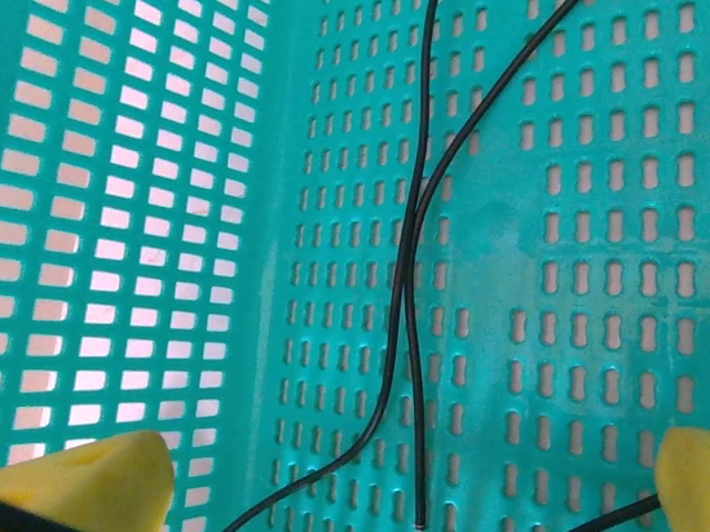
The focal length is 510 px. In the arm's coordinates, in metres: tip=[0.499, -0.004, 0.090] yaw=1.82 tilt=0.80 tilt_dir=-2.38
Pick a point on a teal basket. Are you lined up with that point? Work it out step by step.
Teal basket: pixel (203, 125)
Spot straight below the gripper: (512, 428)
Gap right in the picture ≈ -0.101 m
Gap up in the picture ≈ 0.108 m
Picture right, in the arm's axes = (cos(yaw), sin(yaw)) = (cos(1.82), sin(1.82)) = (-0.247, 0.969)
Picture up, in the arm's axes = (-sin(yaw), cos(yaw)) = (-0.969, -0.247)
Move = gap right * picture right + gap up * picture up = -0.101 * (-0.247, 0.969) + 0.108 * (-0.969, -0.247) = (-0.080, -0.125) m
Goal = tip + move = (0.499, -0.004) + (-0.080, -0.125) = (0.419, -0.129) m
Length of the move = sqrt((-0.080)^2 + (-0.125)^2) = 0.148 m
Lined up (within 0.02 m)? 0.148 >= 0.02, so no
